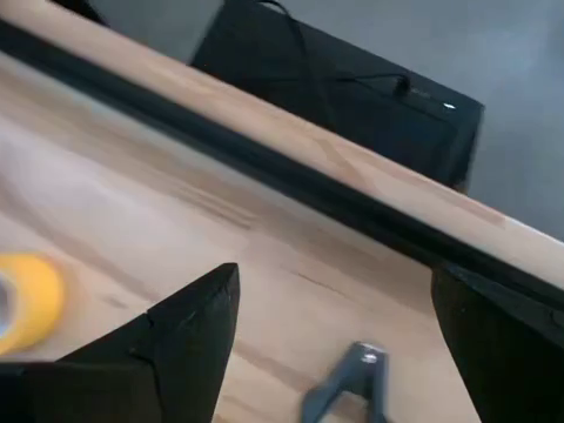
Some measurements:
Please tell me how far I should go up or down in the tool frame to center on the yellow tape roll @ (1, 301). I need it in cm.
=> Go 7.4cm down.
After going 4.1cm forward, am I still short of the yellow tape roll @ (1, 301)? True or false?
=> true
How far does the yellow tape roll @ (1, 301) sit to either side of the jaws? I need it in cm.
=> From here, 19.4cm left.
